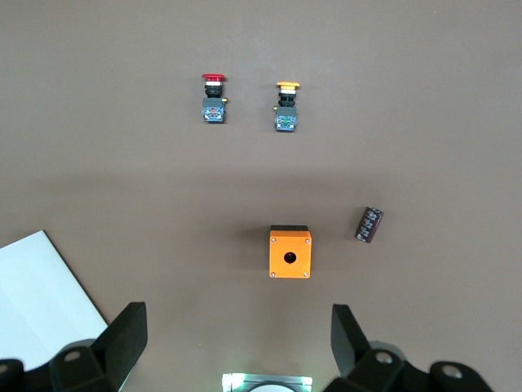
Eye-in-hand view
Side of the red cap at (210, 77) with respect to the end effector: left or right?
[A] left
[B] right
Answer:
[A]
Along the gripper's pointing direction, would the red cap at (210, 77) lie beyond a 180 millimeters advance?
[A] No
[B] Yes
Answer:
[B]
